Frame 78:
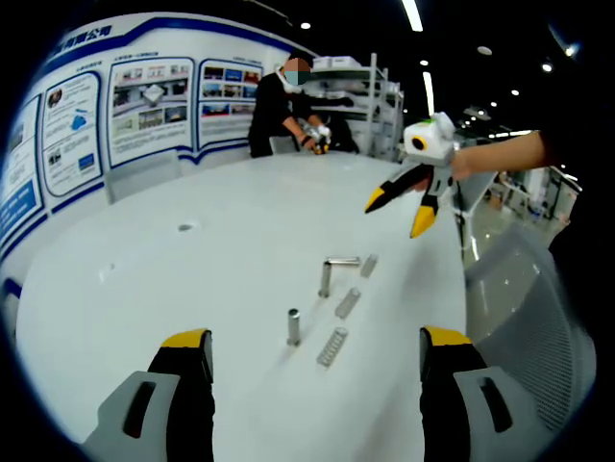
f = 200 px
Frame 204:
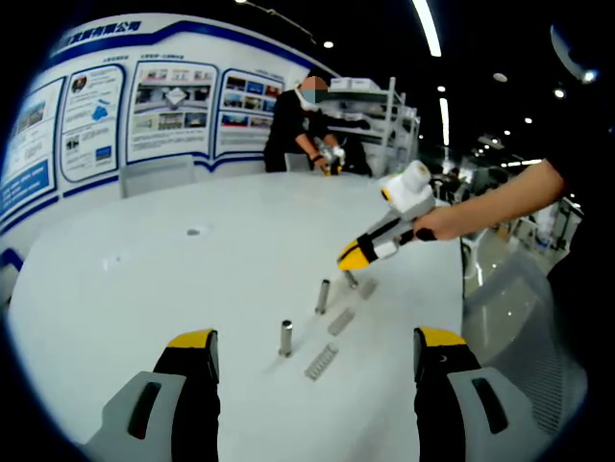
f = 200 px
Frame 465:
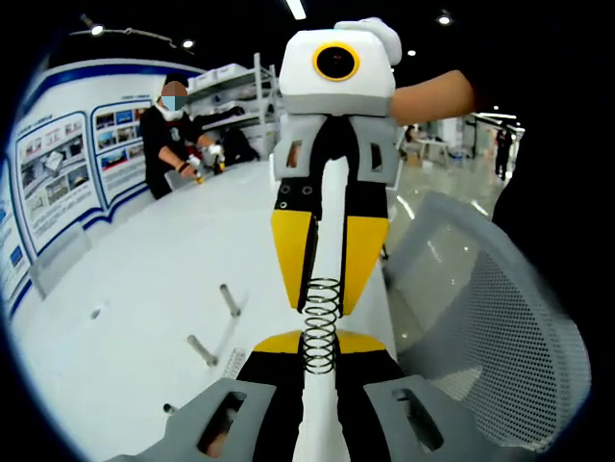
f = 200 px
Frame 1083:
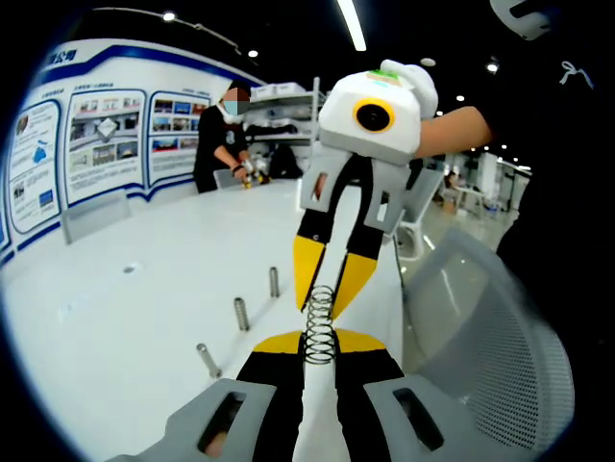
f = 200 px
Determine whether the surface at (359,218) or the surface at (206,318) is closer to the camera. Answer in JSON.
{"result": "surface at (359,218)"}

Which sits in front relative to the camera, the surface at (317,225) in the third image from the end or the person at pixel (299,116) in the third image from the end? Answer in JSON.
{"result": "surface at (317,225) in the third image from the end"}

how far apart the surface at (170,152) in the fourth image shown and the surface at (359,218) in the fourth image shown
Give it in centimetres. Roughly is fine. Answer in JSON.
{"result_cm": 255}

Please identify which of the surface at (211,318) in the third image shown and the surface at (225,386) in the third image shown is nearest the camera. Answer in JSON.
{"result": "surface at (225,386) in the third image shown"}

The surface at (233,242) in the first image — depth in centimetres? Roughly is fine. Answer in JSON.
{"result_cm": 39}

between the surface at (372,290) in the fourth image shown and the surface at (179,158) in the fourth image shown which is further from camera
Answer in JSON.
{"result": "surface at (179,158) in the fourth image shown"}

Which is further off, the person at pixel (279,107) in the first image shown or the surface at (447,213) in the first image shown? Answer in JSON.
{"result": "person at pixel (279,107) in the first image shown"}

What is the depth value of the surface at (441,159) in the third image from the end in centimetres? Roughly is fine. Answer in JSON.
{"result_cm": 388}

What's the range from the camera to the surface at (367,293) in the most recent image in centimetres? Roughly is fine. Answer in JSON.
{"result_cm": 37}

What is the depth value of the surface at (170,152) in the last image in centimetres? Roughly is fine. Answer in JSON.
{"result_cm": 180}

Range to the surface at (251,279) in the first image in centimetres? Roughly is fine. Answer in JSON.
{"result_cm": 31}

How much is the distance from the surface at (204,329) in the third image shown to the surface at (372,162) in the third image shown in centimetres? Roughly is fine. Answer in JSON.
{"result_cm": 30}

